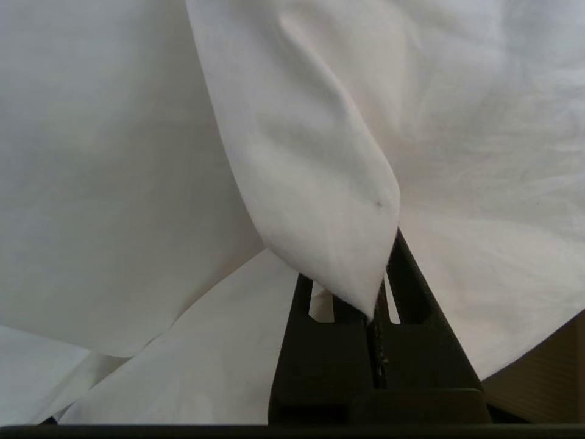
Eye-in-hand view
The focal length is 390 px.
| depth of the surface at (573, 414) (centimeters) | 42.4 |
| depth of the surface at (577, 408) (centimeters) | 41.9 |
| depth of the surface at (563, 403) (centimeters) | 44.0 |
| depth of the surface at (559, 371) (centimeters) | 44.5 |
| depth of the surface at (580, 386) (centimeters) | 41.6 |
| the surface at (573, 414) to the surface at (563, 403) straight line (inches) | 0.6 |
